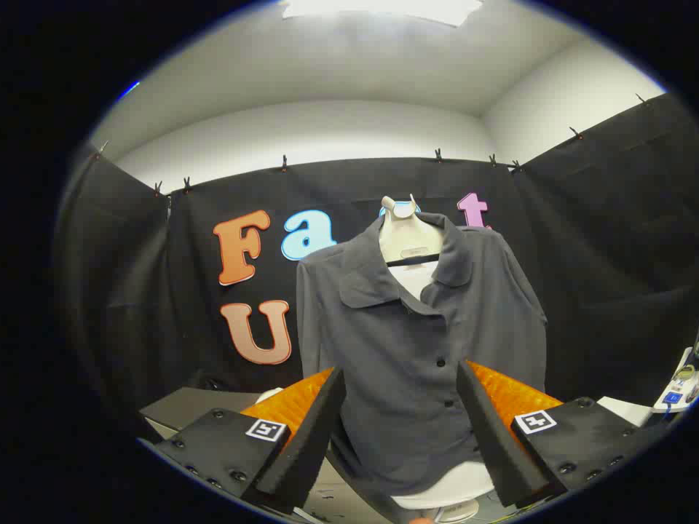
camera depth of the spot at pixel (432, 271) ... 15 in
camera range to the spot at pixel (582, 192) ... 28 in
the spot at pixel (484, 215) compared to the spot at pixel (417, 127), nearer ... the spot at pixel (484, 215)
